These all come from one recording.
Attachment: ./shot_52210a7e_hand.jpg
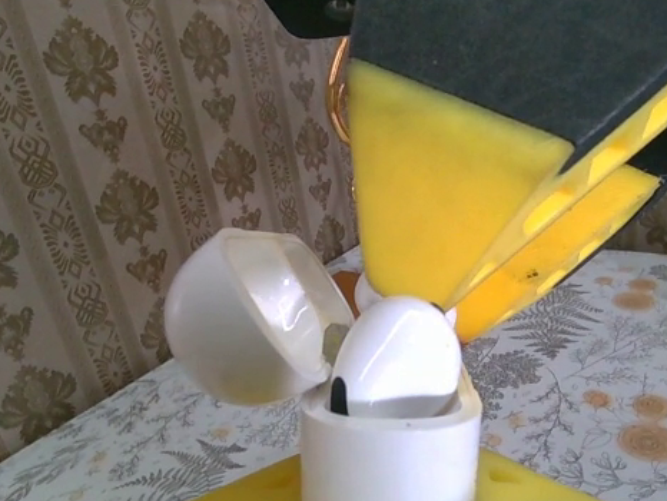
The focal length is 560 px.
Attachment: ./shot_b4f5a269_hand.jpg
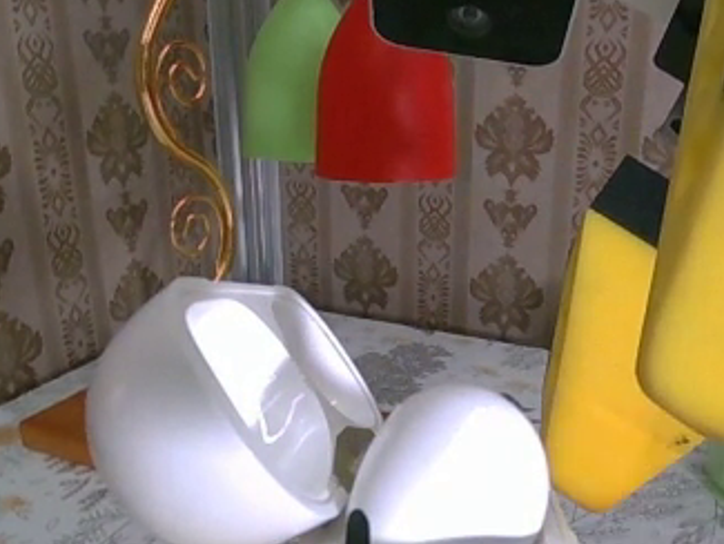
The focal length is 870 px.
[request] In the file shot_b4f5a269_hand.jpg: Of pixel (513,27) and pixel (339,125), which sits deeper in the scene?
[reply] pixel (339,125)
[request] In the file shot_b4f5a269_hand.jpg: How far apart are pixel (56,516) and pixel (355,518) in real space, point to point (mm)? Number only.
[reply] 470
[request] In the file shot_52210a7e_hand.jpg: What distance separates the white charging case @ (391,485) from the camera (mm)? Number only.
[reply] 55
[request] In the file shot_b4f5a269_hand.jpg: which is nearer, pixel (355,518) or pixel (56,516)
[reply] pixel (355,518)
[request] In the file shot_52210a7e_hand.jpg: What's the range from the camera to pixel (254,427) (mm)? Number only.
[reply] 453
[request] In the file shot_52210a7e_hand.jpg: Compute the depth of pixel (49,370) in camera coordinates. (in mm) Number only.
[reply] 516
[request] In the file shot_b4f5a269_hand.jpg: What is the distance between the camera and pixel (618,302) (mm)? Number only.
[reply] 177
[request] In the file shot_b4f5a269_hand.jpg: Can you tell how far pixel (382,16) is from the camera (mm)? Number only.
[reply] 187
